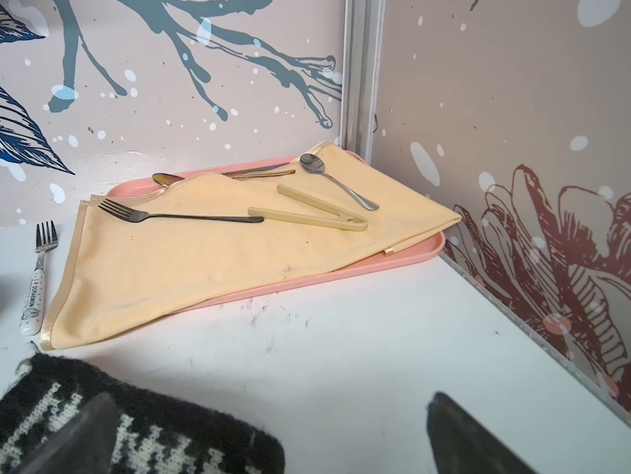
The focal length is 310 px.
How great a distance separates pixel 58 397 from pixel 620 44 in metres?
0.40

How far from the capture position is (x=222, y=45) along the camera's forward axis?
42.6 centimetres

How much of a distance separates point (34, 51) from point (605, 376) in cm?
66.3

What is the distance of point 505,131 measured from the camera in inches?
12.44

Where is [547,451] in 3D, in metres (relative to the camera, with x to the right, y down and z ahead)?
(0.131, 0.116, 0.207)

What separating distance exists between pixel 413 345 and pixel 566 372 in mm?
98

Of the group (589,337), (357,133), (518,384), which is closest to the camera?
(518,384)

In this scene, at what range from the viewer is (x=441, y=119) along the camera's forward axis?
383mm

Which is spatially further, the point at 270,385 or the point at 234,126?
the point at 234,126

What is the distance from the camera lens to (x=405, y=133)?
0.45 m

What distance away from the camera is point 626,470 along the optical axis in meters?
0.20

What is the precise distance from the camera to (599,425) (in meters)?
0.22

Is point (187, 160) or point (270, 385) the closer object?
point (270, 385)

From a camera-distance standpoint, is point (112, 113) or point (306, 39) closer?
point (112, 113)

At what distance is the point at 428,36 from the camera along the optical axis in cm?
37.1

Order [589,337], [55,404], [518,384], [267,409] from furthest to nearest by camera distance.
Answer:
[589,337] → [518,384] → [267,409] → [55,404]

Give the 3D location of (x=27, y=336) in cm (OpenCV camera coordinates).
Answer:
(-25.4, 8.2, 23.9)

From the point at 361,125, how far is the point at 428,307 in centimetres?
32.2

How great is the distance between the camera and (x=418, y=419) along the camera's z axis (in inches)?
8.46

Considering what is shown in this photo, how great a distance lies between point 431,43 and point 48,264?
487 mm

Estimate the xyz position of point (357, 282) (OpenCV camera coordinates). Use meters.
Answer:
(0.038, 0.041, 0.311)

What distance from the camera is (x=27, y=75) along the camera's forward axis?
0.34 metres

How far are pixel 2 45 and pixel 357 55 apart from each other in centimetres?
46.4
